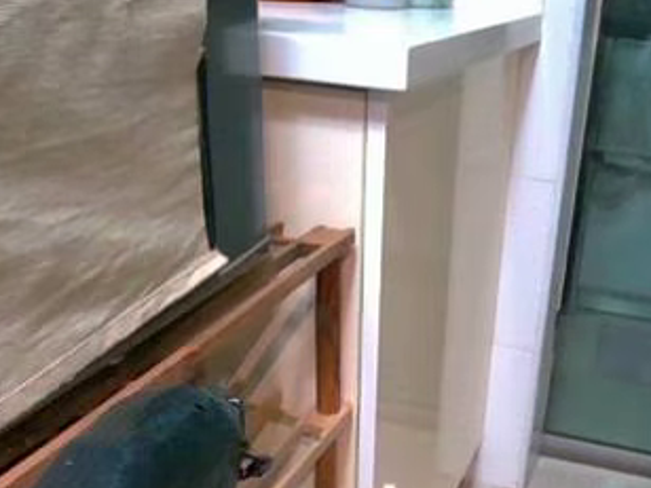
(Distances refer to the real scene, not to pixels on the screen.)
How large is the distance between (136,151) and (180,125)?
4.5 cm

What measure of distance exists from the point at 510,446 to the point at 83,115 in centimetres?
100.1

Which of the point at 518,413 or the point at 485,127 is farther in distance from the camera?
the point at 518,413

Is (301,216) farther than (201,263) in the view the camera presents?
Yes

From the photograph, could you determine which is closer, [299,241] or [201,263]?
[201,263]

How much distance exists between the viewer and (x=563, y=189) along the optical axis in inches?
45.14

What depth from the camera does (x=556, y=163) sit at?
1134 millimetres

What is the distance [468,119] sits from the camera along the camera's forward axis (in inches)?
37.17

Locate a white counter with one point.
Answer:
[381,43]

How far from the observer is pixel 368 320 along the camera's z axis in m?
0.808

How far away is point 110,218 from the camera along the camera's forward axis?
48.4 cm

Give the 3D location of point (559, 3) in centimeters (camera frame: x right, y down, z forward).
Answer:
(29.6, -30.4, 107.6)

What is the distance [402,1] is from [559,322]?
22.62 inches

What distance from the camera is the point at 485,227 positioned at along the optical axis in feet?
3.548

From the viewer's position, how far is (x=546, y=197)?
1152 millimetres

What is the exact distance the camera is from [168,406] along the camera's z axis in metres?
0.088

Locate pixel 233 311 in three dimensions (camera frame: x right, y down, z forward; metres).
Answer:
(-0.061, 0.048, 0.613)

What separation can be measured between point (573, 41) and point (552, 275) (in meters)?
0.324
